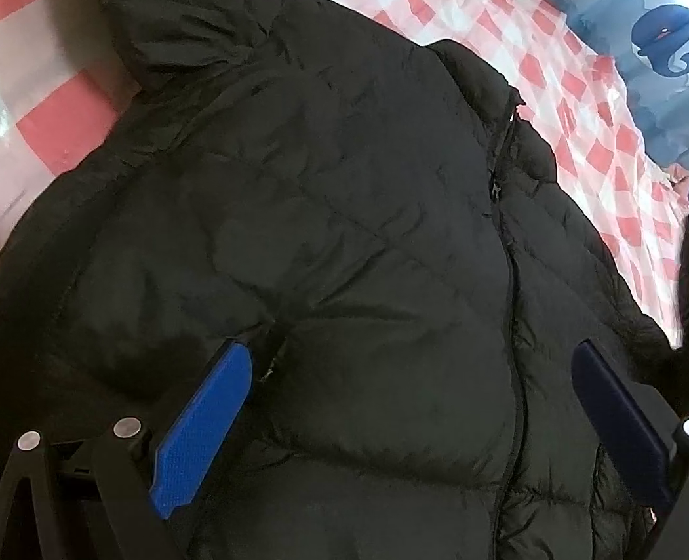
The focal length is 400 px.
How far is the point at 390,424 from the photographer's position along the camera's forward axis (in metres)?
0.16

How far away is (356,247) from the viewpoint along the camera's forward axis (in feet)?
0.62

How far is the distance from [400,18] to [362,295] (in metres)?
0.39

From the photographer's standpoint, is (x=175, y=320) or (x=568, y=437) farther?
(x=568, y=437)

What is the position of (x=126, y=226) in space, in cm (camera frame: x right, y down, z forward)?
(-8.2, -1.7, 13.4)

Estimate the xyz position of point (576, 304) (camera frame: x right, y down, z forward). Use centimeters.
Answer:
(20.6, 2.7, 31.9)

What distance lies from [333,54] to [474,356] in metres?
0.23

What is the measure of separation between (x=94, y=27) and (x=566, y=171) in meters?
0.61

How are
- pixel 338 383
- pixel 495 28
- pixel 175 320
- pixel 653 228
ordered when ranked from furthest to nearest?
pixel 653 228, pixel 495 28, pixel 338 383, pixel 175 320

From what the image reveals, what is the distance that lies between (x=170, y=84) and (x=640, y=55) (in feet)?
3.71

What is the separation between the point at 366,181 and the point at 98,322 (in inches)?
5.95

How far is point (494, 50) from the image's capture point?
1.690ft

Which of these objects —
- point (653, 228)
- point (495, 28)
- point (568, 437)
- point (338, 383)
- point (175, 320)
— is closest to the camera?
point (175, 320)

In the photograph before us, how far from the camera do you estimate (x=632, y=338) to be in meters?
0.37

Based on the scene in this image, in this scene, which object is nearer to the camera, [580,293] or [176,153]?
[176,153]

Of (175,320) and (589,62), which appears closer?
(175,320)

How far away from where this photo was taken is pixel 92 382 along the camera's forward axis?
114mm

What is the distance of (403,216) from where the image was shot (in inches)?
8.57

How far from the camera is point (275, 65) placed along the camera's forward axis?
8.46 inches

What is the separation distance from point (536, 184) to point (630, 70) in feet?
2.59

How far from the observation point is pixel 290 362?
0.508 ft

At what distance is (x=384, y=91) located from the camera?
28.1 centimetres

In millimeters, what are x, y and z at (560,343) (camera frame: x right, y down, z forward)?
(158, 51, 268)
